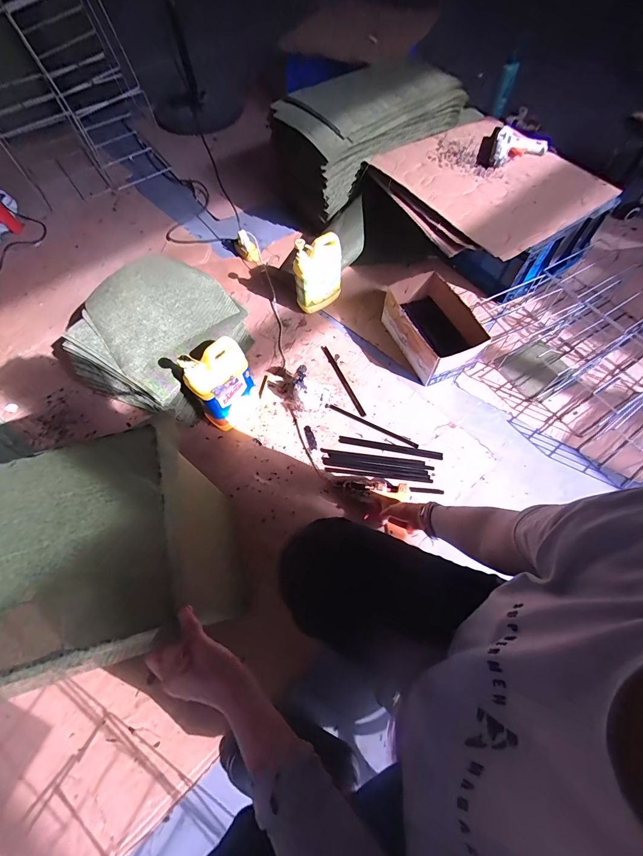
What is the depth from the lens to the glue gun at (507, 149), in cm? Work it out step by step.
Edges: (476, 161), (548, 142)
Real span across the view ≈ 24.2 cm
Span in the image = √((548 - 476)² + (161 - 142)²) = 74 px
Focal length ≈ 350 px
Depth = focal length · real span / span in the image = 350 · 24.2 / 74 = 114.5 cm
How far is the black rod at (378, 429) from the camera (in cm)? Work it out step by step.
Edges: (328, 404), (418, 447)
Real span across the view ≈ 28.1 cm
Span in the image = √((418 - 328)² + (447 - 404)²) = 100 px
Depth = focal length · real span / span in the image = 350 · 28.1 / 100 = 98.3 cm
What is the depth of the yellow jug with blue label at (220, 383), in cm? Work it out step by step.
Edges: (205, 347), (239, 421)
Real span across the view ≈ 20.6 cm
Span in the image = √((239 - 205)² + (421 - 347)²) = 81 px
Depth = focal length · real span / span in the image = 350 · 20.6 / 81 = 89.0 cm
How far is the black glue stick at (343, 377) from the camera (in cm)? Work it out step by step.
Edges: (323, 345), (365, 416)
Real span across the view ≈ 24.7 cm
Span in the image = √((365 - 323)² + (416 - 345)²) = 82 px
Depth = focal length · real span / span in the image = 350 · 24.7 / 82 = 105.4 cm
